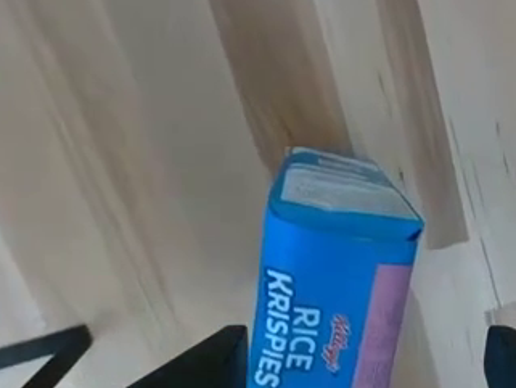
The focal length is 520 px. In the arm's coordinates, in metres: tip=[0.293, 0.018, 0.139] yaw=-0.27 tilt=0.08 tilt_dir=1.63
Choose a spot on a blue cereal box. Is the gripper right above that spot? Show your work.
Blue cereal box: pixel (343, 231)
Going straight down, the gripper lands at: (368, 306)
Offset right in the picture: about -0.007 m
Offset up in the picture: about 0.020 m
Picture right, in the arm's axes = (cos(yaw), sin(yaw)) = (cos(-0.27), sin(-0.27)) = (0.964, -0.267)
Picture up, in the arm's axes = (-sin(yaw), cos(yaw)) = (0.267, 0.964)
Move = offset right * picture right + offset up * picture up = -0.007 * (0.964, -0.267) + 0.020 * (0.267, 0.964) = (-0.001, 0.021) m
Goal = tip + move = (0.293, 0.018) + (-0.001, 0.021) = (0.292, 0.039) m
Distance to move = sqrt((-0.001)^2 + 0.021^2) = 0.021 m
Lined up (within 0.02 m)? 0.021 >= 0.02, so no
